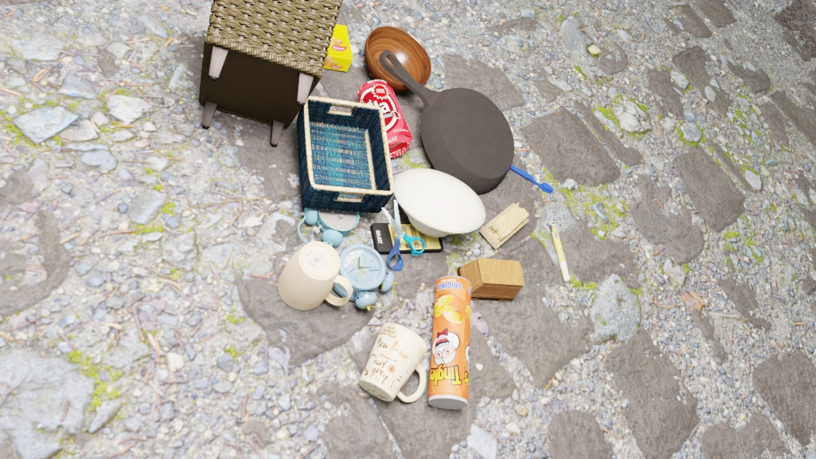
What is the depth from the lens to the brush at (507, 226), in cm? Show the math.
Edge pixels: (486, 241), (524, 209)
Actual span across the line of sight: about 9.8 cm
Span in pixels = sqrt((524 - 486)^2 + (241 - 209)^2) = 50 px
Focal length: about 580 px
Distance from the camera = focal length * actual span / span in pixels = 580 * 9.8 / 50 = 113.7 cm
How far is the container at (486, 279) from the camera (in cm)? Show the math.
Edge pixels: (458, 275), (523, 279)
Actual span across the line of sight: about 11.9 cm
Span in pixels = sqrt((523 - 458)^2 + (279 - 275)^2) = 65 px
Distance from the camera = focal length * actual span / span in pixels = 580 * 11.9 / 65 = 106.2 cm
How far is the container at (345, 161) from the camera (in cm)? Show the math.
Edge pixels: (345, 100), (345, 211)
Actual span across the line of sight: about 18.9 cm
Span in pixels = 211 - 100 = 111 px
Distance from the camera = focal length * actual span / span in pixels = 580 * 18.9 / 111 = 98.8 cm
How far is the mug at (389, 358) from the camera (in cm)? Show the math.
Edge pixels: (412, 330), (382, 400)
Actual span across the line of sight: about 11.8 cm
Span in pixels = sqrt((412 - 382)^2 + (400 - 330)^2) = 76 px
Distance from the camera = focal length * actual span / span in pixels = 580 * 11.8 / 76 = 90.1 cm
